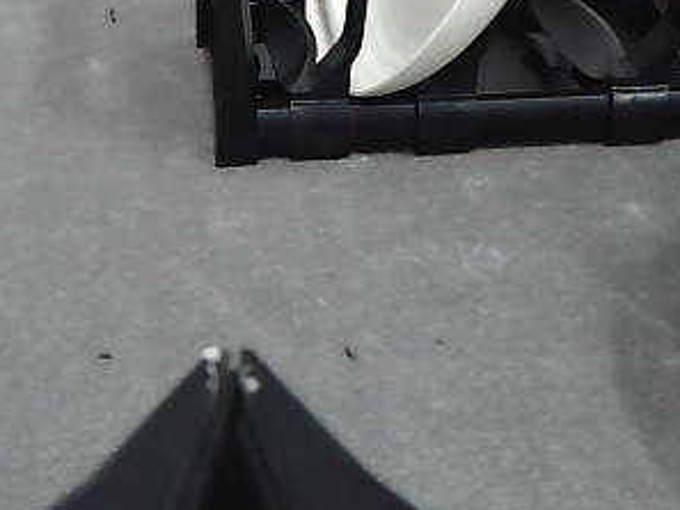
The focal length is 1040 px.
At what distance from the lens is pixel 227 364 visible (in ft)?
0.42

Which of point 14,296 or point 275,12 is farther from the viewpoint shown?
point 275,12

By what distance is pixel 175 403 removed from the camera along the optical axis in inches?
4.48

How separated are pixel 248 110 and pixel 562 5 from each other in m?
0.17

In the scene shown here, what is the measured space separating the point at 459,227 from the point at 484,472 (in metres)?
0.11

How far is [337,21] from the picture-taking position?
0.43 m

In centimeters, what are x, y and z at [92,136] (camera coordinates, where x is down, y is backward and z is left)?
(-4.7, -40.7, 9.9)

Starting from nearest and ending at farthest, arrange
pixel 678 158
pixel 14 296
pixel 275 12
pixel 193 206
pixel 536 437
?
1. pixel 536 437
2. pixel 14 296
3. pixel 193 206
4. pixel 678 158
5. pixel 275 12

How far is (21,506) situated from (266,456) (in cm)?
18.3

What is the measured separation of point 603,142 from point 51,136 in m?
0.22

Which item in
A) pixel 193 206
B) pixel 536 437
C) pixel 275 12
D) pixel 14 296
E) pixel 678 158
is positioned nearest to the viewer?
pixel 536 437

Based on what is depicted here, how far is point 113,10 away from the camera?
0.51 metres

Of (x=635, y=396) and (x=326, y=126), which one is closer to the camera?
(x=635, y=396)

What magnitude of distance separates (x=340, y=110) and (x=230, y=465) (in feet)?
0.96

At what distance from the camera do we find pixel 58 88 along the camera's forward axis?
43.6 cm

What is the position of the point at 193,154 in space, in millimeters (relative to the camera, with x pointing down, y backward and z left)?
(-39, -401, 57)

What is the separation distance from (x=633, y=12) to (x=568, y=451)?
0.921ft

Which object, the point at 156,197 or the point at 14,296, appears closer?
the point at 14,296

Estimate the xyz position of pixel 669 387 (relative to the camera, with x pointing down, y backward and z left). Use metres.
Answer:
(0.038, -0.317, -0.094)

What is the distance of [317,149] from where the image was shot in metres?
0.40

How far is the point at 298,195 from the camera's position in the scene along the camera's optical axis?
1.258ft

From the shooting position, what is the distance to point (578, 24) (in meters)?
0.46

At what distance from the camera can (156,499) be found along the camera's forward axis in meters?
0.09
